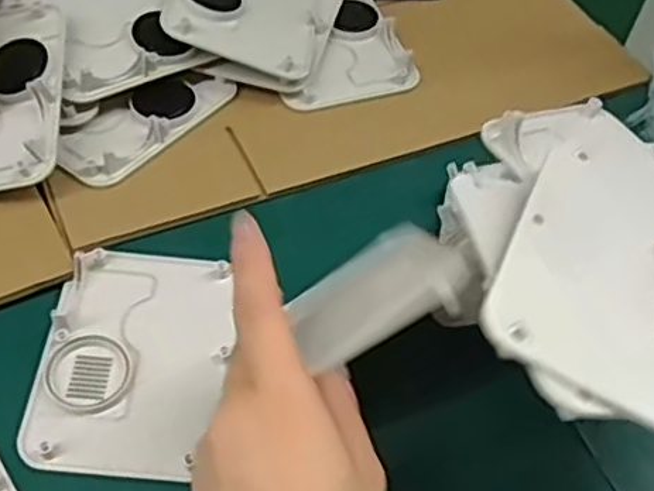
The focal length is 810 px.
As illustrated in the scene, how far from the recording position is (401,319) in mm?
326

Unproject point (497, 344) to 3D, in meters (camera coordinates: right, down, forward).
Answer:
(0.060, 0.035, 0.282)

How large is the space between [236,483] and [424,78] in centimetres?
35.8

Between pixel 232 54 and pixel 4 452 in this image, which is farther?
pixel 232 54

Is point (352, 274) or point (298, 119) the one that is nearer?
point (352, 274)

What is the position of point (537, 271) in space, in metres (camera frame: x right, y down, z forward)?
(0.079, 0.010, 0.302)

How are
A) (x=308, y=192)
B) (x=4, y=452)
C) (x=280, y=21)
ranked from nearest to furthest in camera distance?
(x=4, y=452)
(x=308, y=192)
(x=280, y=21)

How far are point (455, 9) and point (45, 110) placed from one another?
0.309 m

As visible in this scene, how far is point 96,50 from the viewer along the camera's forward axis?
0.495 meters

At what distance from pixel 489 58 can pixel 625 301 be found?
310mm

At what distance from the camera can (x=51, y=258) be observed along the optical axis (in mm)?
442

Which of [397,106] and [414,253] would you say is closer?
[414,253]

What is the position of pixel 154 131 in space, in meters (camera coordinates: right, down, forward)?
(-0.104, -0.069, 0.491)

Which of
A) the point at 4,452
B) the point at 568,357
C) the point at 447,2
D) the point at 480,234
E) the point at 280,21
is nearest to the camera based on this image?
the point at 568,357

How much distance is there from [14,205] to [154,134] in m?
0.090

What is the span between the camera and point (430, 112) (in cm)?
53.5

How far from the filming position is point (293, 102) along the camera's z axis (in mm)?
533

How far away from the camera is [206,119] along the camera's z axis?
1.702 ft

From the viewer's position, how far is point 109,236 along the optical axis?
0.456m

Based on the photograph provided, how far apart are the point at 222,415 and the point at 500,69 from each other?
0.376 m

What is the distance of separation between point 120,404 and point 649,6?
44.7 cm

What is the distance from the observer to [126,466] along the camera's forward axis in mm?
380

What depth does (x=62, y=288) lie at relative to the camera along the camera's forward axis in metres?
0.432
